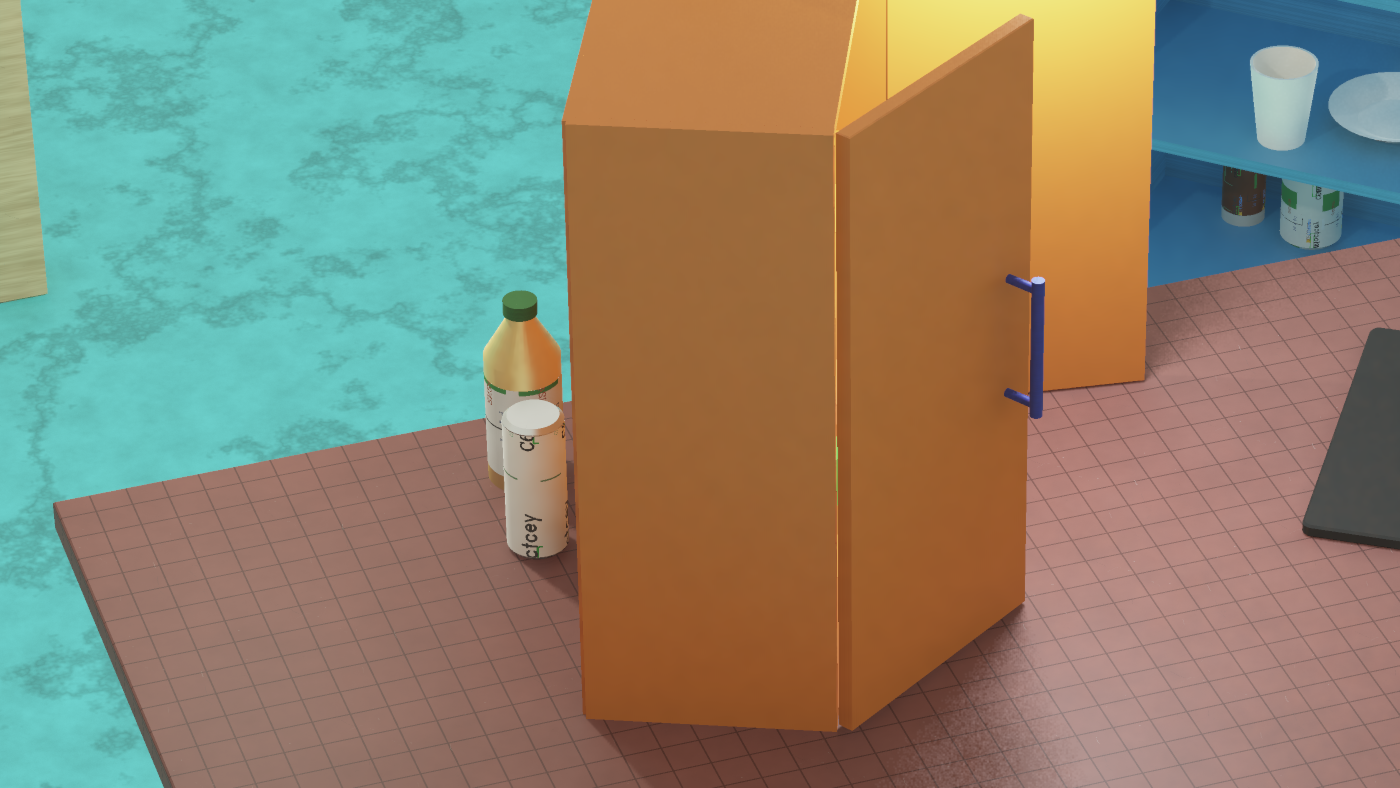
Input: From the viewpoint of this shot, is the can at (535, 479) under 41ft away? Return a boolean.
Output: True
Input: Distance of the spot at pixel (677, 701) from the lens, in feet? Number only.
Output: 15.8
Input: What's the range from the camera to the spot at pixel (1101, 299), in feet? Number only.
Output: 17.0
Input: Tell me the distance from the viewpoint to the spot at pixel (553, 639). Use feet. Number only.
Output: 16.2
